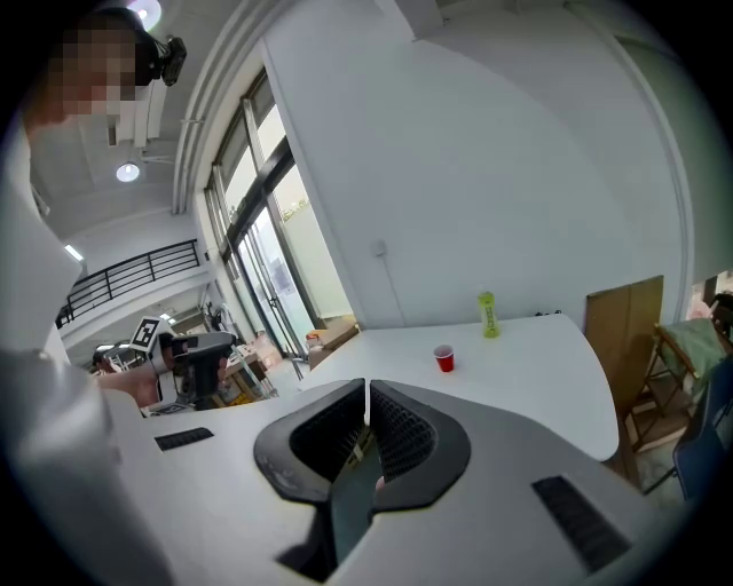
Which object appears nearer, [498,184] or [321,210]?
[498,184]

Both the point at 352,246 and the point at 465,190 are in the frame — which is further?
the point at 352,246

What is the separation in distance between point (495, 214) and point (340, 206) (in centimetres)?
86.8

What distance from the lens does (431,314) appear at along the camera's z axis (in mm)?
972

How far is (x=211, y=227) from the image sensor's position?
10.113ft

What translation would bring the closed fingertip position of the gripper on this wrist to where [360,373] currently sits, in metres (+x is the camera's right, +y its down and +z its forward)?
(-0.028, 0.297, 0.603)

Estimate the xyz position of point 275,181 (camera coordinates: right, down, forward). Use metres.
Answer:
(-1.065, -1.279, 1.653)

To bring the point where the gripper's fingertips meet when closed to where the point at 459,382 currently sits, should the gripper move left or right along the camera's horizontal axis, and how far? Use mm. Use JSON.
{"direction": "right", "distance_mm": 282}

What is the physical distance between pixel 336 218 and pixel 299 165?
53.5cm

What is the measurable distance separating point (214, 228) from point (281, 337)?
3.036 metres

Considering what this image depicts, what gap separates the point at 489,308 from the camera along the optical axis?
0.545m

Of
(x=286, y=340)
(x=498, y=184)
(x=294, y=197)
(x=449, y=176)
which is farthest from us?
(x=286, y=340)

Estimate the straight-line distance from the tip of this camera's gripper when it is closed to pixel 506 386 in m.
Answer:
0.494

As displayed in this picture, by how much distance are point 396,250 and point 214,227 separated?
4.439 meters

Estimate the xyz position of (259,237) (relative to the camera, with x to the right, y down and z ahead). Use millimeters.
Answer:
(-1558, -793, 2189)

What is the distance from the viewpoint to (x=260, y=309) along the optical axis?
287.4 cm

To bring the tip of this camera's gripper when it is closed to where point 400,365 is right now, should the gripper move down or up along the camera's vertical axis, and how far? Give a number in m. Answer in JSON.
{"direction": "down", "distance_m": 0.240}

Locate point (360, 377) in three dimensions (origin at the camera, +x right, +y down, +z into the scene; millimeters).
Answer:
(-34, 352, 681)

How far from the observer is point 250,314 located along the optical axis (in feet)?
10.924

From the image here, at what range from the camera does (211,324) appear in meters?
3.052

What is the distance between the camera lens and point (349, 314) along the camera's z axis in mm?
1755

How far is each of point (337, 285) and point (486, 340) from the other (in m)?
1.376

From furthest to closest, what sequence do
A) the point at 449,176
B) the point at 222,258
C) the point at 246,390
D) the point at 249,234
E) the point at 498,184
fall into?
1. the point at 222,258
2. the point at 249,234
3. the point at 246,390
4. the point at 449,176
5. the point at 498,184

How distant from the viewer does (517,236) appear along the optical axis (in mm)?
619

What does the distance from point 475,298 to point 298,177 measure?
6.201ft

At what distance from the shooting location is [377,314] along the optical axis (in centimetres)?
117.4

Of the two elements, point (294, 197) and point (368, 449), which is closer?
point (368, 449)
